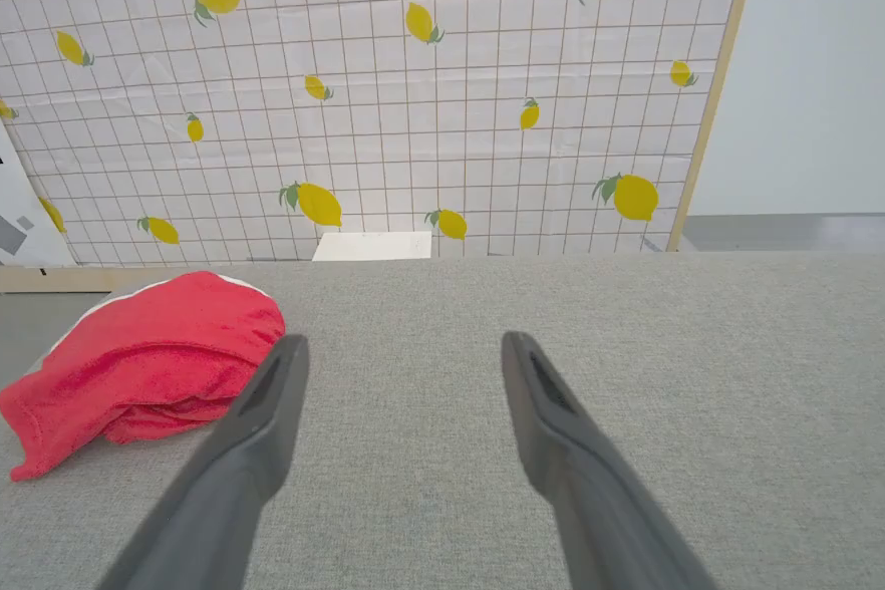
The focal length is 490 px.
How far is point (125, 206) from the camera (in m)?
0.98
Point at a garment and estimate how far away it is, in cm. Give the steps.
Pixel: (144, 373)
Endpoints: (1, 411), (283, 321)
Size in the image = sqrt((283 - 1)^2 + (411 - 321)^2) = 296 px
True size: about 17.6 cm
Depth = focal length * true size / size in the image = 490 * 17.6 / 296 = 29.1 cm
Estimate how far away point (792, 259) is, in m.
0.41
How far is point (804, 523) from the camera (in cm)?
21.5
